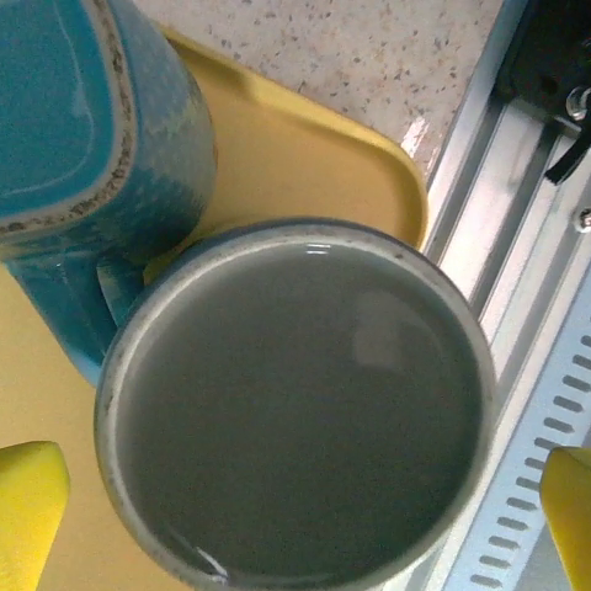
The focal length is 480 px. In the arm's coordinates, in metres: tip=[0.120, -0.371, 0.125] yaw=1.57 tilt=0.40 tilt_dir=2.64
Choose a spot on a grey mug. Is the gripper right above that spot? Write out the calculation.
Grey mug: pixel (296, 394)
Spot straight below the gripper: (301, 470)
Error right in the picture ≈ -0.002 m
Error up in the picture ≈ 0.017 m
Picture right, in the arm's axes = (cos(yaw), sin(yaw)) = (cos(1.57), sin(1.57)) = (0.001, 1.000)
Picture up, in the arm's axes = (-sin(yaw), cos(yaw)) = (-1.000, 0.001)
Move = error right · picture right + error up · picture up = -0.002 · (0.001, 1.000) + 0.017 · (-1.000, 0.001) = (-0.017, -0.002) m
Target = tip + move = (0.120, -0.371) + (-0.017, -0.002) = (0.103, -0.373) m
Length of the move = √((-0.017)² + (-0.002)²) = 0.017 m
Lined up (within 0.02 m)? 0.017 < 0.02, so yes
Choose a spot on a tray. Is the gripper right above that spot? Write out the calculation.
Tray: pixel (283, 129)
Spot straight below the gripper: (301, 470)
Error right in the picture ≈ 0.013 m, ignoring height (the point only appears left of the landing spot because of the viewpoint)
Error up in the picture ≈ 0.087 m
Picture right, in the arm's axes = (cos(yaw), sin(yaw)) = (cos(1.57), sin(1.57)) = (0.001, 1.000)
Picture up, in the arm's axes = (-sin(yaw), cos(yaw)) = (-1.000, 0.001)
Move = error right · picture right + error up · picture up = 0.013 · (0.001, 1.000) + 0.087 · (-1.000, 0.001) = (-0.087, 0.013) m
Target = tip + move = (0.120, -0.371) + (-0.087, 0.013) = (0.033, -0.358) m
Length of the move = √((-0.087)² + 0.013²) = 0.088 m
Lined up (within 0.02 m)? 0.088 ≥ 0.02, so no
